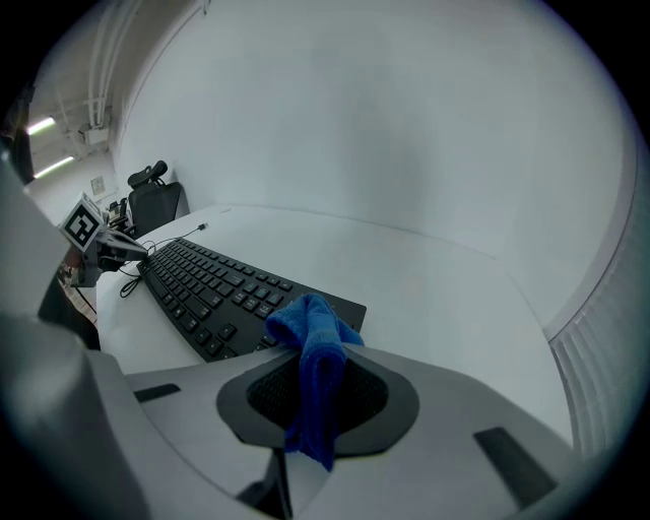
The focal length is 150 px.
blue cloth position in the image	[316, 340]
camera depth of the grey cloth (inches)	not in this picture
